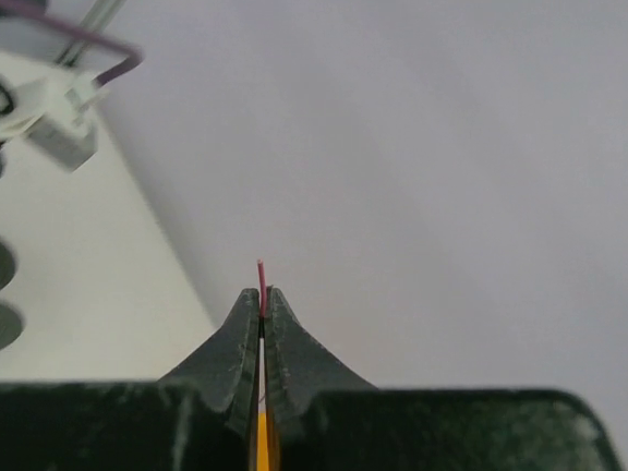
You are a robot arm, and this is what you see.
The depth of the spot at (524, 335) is 25.9 inches.
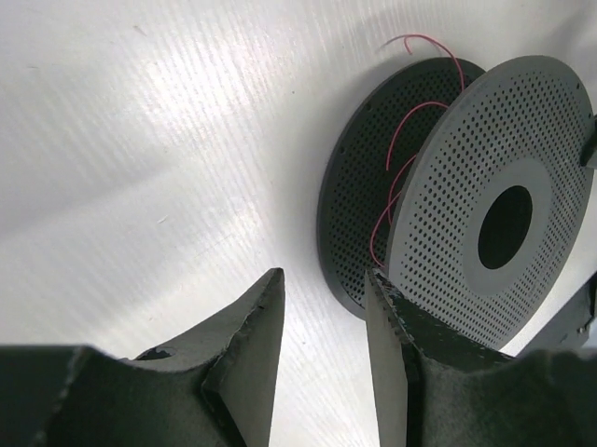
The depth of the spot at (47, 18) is 6.1 inches.
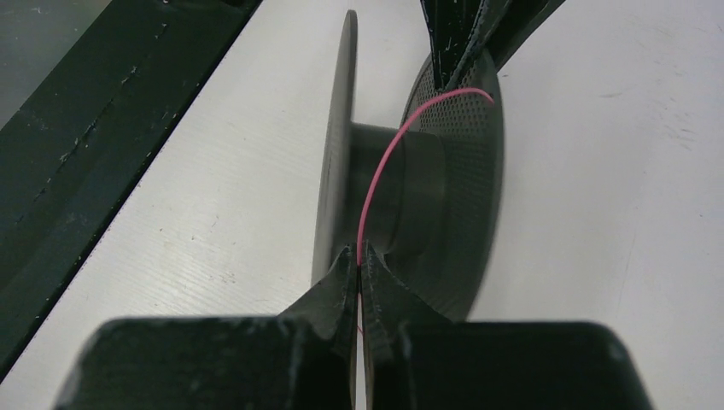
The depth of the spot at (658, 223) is 14.1 inches.
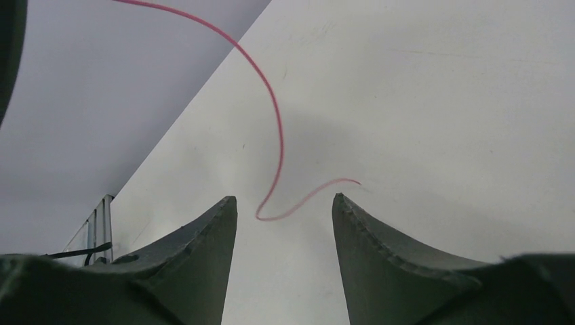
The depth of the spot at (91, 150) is 23.8 inches.
